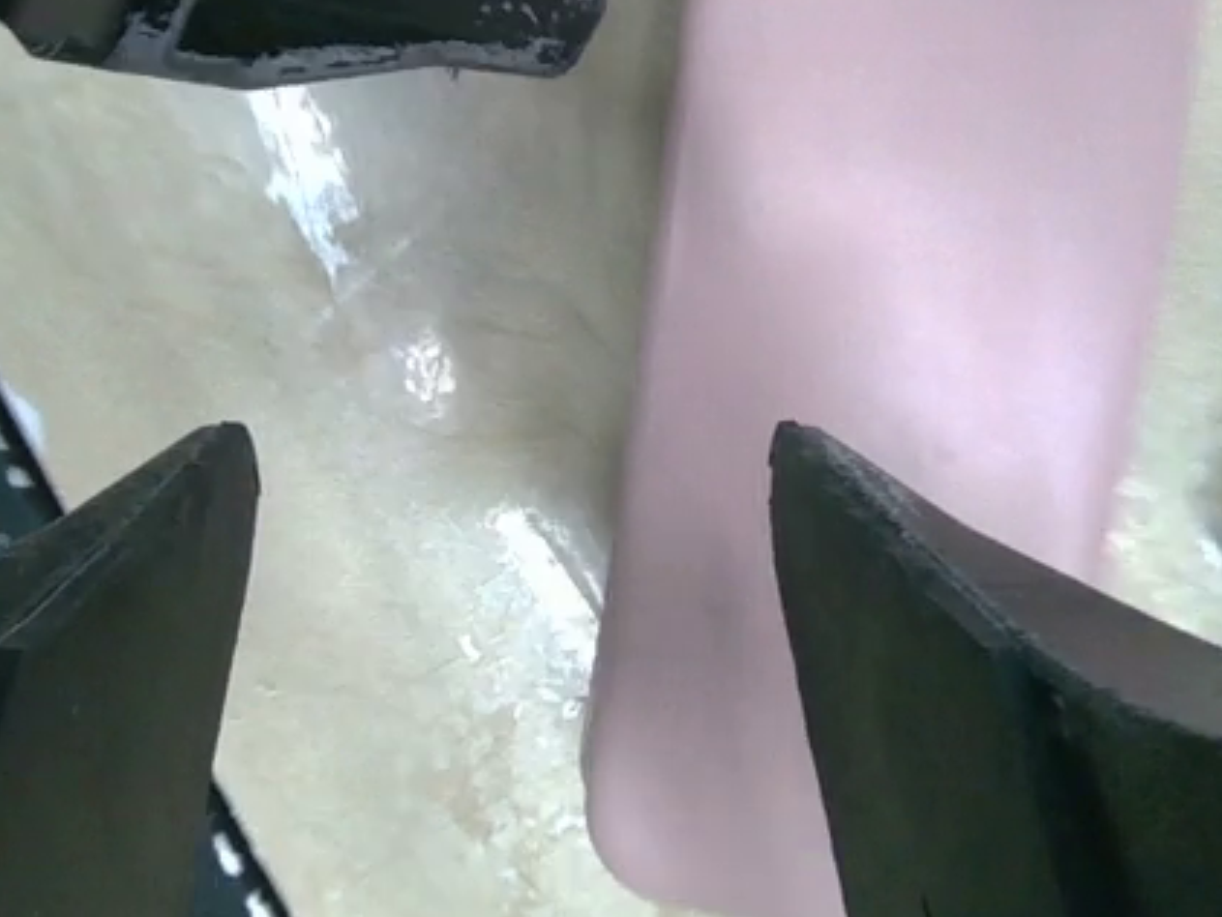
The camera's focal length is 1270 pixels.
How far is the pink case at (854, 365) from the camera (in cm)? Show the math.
Real span ≈ 6.8 cm
Edges: (647, 336), (1133, 404)
Apparent span = √((1133 − 647)² + (404 − 336)²) = 491 px
Distance from the camera = focal length × real span ÷ apparent span = 1270 × 6.8 ÷ 491 = 17.6 cm
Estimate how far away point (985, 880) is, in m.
0.082
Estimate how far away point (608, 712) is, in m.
0.188
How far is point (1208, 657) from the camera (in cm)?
8.3
